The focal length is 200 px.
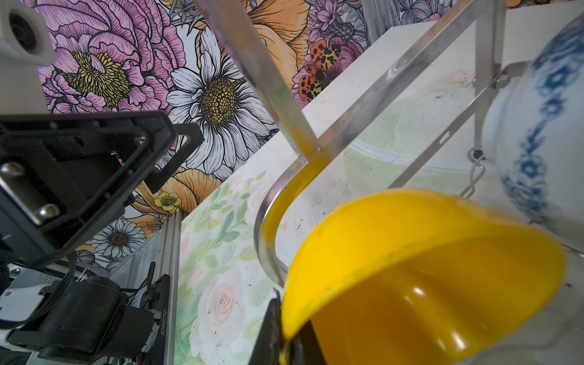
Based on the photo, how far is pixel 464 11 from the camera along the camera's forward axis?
0.126 meters

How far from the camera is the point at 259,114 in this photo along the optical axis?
21.66 inches

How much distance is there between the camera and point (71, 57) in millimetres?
380

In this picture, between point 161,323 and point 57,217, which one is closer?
point 57,217

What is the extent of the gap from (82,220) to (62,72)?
1.577 ft

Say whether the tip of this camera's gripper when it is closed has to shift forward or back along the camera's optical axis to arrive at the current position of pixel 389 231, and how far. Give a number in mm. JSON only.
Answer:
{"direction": "back", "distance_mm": 30}

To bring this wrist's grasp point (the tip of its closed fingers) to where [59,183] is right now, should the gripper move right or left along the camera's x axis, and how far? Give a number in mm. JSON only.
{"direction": "left", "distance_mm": 110}

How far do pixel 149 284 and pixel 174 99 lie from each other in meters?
0.372

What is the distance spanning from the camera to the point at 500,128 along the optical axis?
4.30 inches

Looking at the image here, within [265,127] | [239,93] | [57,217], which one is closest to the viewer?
[57,217]

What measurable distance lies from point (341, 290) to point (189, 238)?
18.41 inches

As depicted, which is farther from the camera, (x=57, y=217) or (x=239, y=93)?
(x=239, y=93)

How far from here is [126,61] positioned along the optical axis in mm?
409

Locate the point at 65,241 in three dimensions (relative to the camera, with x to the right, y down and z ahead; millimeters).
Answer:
(-109, 22, 100)

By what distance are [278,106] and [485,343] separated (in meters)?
0.155

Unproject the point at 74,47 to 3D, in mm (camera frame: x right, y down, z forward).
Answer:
(-387, -251, 376)

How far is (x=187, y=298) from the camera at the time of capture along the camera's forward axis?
1.144ft

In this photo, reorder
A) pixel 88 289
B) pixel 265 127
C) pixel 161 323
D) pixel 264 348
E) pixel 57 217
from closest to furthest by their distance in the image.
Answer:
pixel 264 348, pixel 57 217, pixel 88 289, pixel 161 323, pixel 265 127

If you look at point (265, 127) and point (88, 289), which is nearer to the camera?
point (88, 289)

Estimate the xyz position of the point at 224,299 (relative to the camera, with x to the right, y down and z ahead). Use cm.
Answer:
(-9.1, 14.6, 30.2)

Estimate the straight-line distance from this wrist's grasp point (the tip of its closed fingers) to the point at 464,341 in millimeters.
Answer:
102

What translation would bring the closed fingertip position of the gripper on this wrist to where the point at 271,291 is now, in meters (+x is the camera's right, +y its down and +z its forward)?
(-0.018, 0.069, 0.171)

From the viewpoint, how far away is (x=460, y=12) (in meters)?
0.126

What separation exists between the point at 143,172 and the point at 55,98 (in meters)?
0.494

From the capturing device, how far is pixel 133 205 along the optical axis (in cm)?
53.9

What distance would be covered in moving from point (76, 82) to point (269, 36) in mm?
401

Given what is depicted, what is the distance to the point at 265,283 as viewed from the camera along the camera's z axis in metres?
0.278
